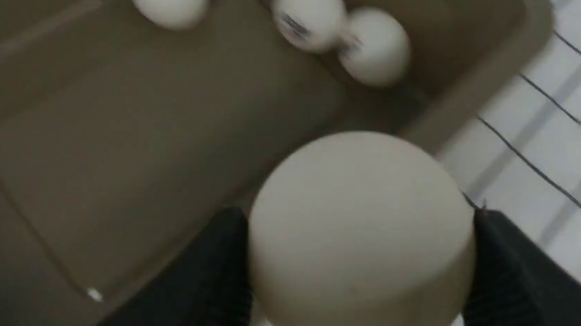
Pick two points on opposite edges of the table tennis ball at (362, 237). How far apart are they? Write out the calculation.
Actual span ≈ 3.8 cm
Opposite edges: (249, 237), (472, 237)
Span in the image = 472 − 249 = 223 px
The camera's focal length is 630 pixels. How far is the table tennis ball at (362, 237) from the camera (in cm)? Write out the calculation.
Depth = focal length × actual span ÷ span in the image = 630 × 3.8 ÷ 223 = 10.7 cm
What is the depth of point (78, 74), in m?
0.329
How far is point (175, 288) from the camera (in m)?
0.087
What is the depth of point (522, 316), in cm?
8.8
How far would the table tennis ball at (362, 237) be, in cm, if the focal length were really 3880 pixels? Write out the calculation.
Depth = focal length × actual span ÷ span in the image = 3880 × 3.8 ÷ 223 = 66.1 cm
